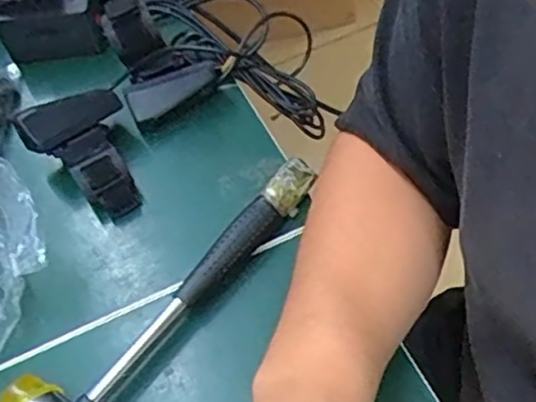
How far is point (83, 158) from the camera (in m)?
0.450
